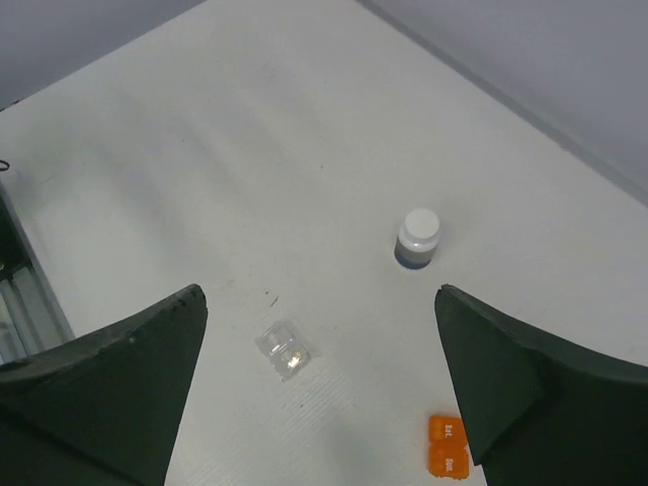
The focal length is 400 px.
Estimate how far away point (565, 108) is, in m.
0.566
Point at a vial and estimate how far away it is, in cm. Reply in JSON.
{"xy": [417, 240], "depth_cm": 44.8}
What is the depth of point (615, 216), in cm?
52.4
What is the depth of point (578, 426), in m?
0.067
